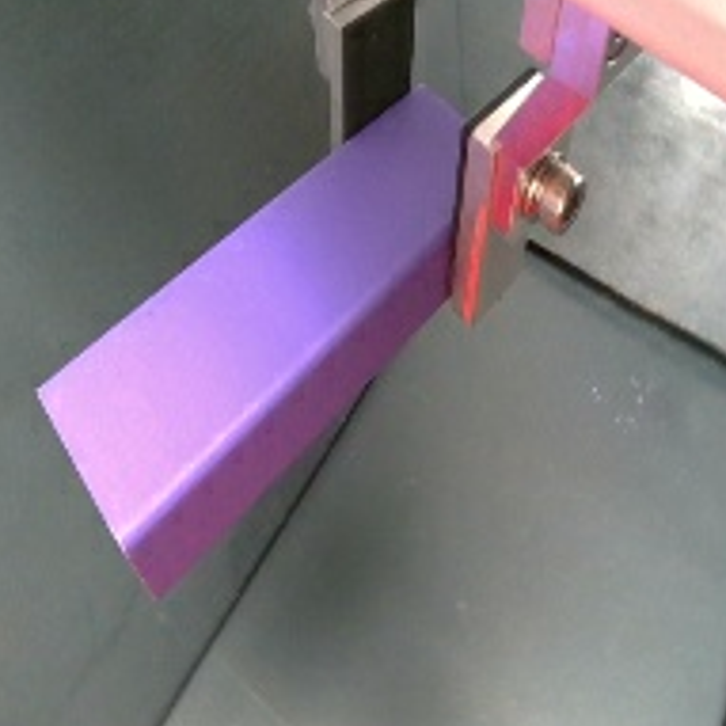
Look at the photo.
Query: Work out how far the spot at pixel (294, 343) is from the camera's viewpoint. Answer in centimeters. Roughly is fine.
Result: Maybe 13 cm.
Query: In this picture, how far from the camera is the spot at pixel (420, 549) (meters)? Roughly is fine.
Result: I'd estimate 0.29 m.
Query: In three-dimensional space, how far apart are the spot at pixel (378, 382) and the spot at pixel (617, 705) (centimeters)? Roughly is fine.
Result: About 17 cm.
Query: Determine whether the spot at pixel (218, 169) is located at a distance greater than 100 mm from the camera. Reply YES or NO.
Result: YES
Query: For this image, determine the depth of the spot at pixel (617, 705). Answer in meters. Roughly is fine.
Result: Looks like 0.26 m.
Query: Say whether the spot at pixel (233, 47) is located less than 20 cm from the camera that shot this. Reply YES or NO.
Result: NO
